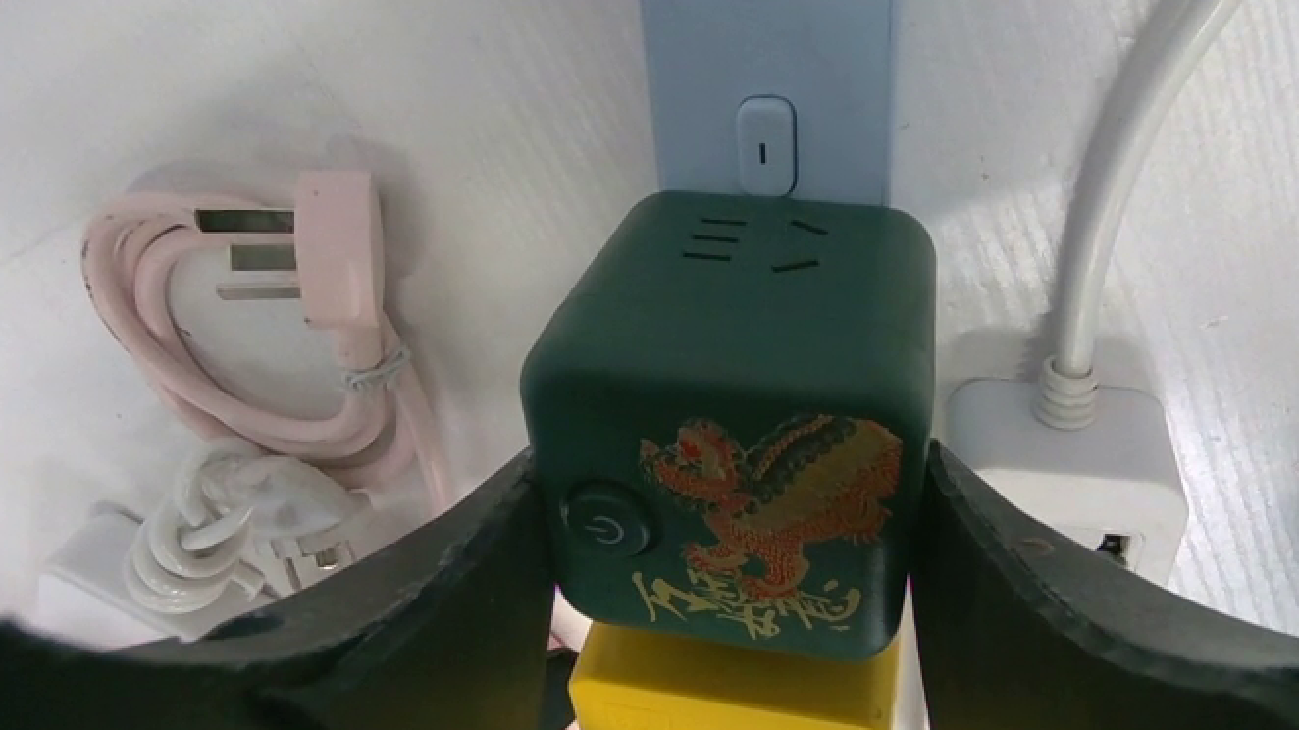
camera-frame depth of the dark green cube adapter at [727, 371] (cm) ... 10.9
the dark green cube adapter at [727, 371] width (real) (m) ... 0.054
